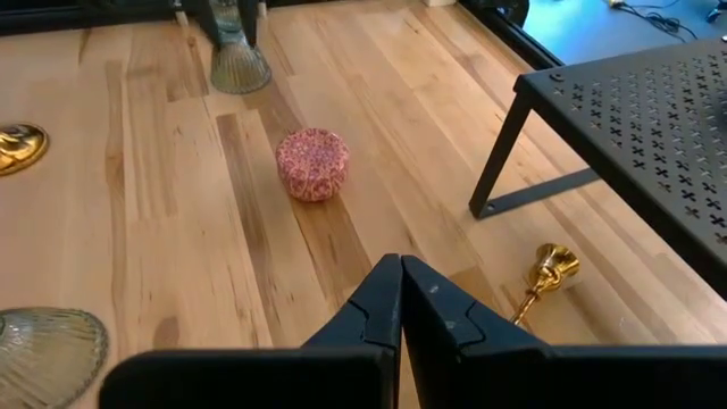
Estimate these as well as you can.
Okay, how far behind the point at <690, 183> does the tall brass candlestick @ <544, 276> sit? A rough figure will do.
4in
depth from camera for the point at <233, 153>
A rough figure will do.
14in
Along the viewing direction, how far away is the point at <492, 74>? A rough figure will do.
19in
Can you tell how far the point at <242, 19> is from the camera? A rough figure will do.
15in
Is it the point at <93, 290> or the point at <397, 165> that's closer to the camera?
the point at <93, 290>
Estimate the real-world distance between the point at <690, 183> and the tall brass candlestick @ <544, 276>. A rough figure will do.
5in
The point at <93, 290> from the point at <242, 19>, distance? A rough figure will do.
11in
